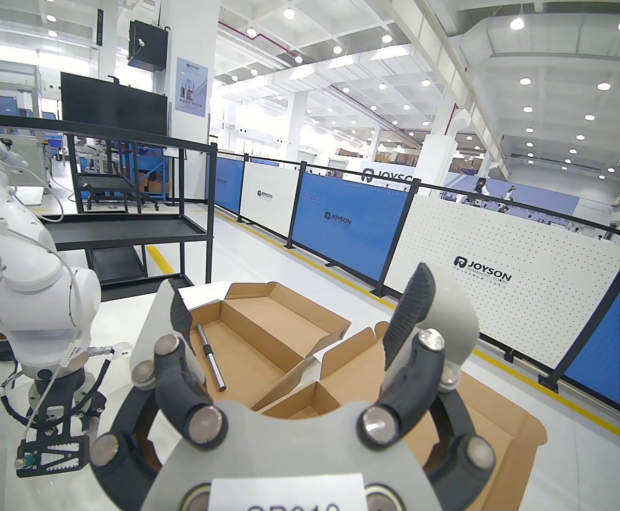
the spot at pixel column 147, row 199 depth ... 11 ft.
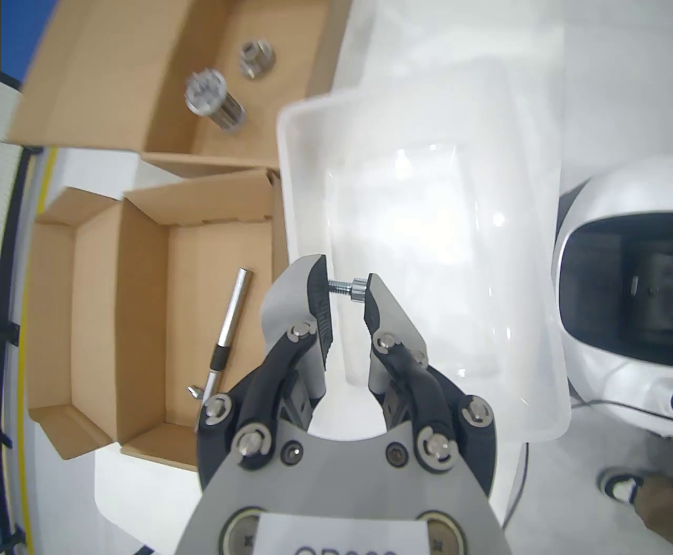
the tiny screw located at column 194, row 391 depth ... 1 ft.
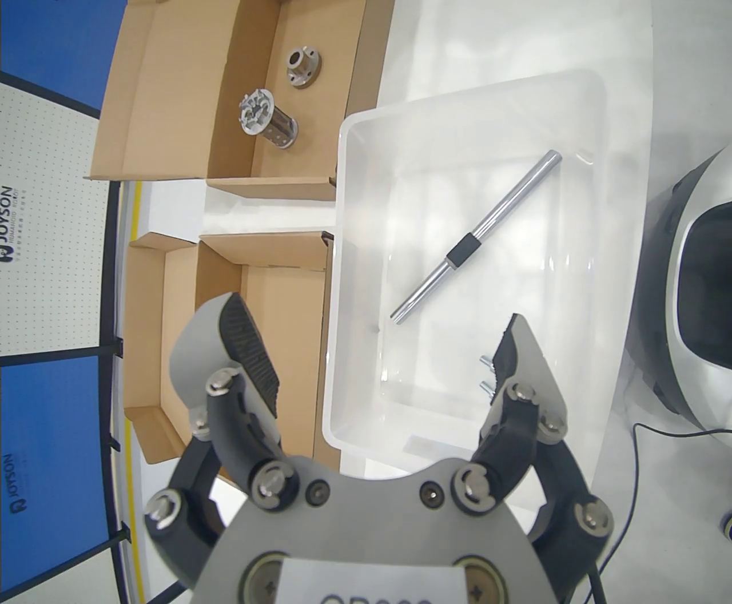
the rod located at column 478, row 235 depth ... 1 ft.
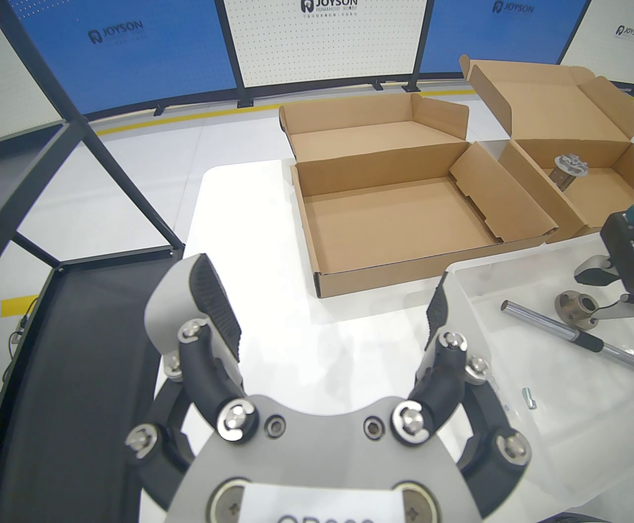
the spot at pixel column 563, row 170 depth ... 1 ft.
